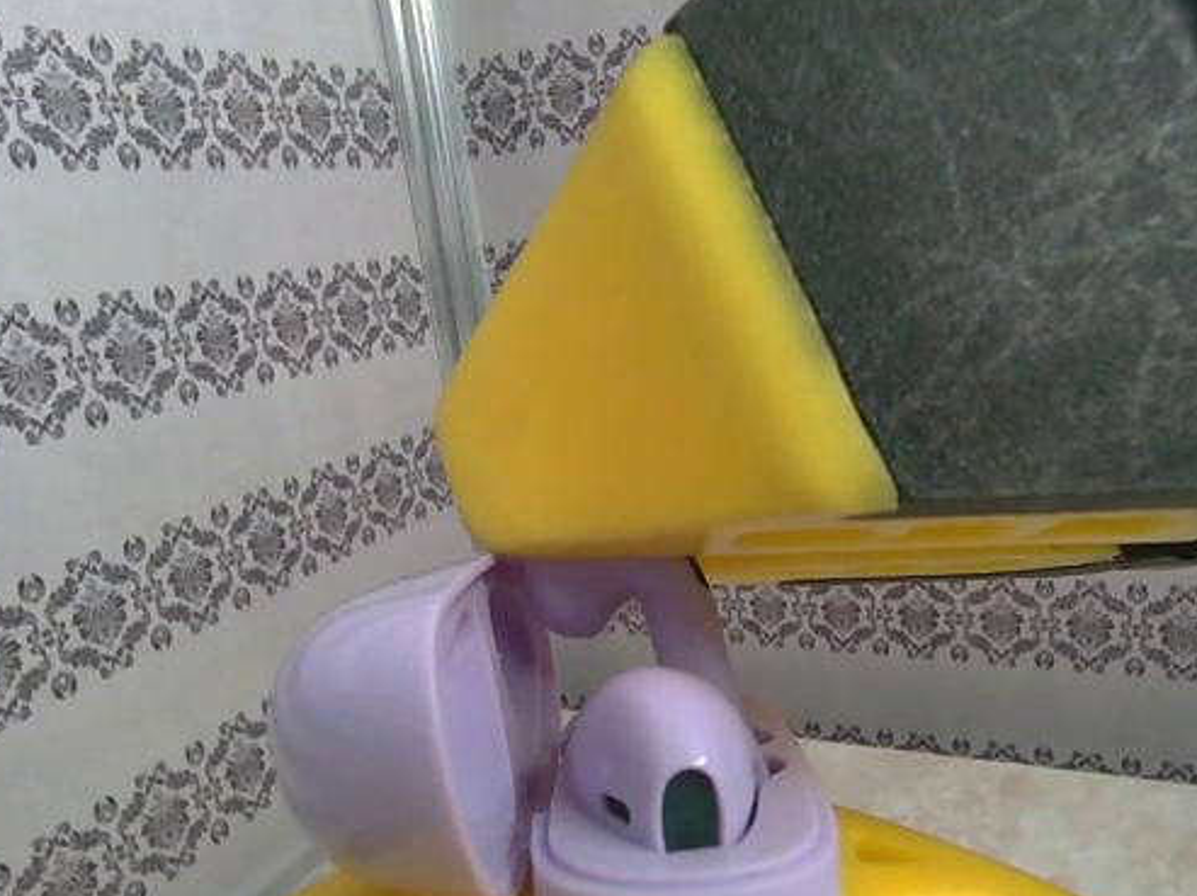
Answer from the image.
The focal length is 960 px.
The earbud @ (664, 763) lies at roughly six centimetres from the camera.
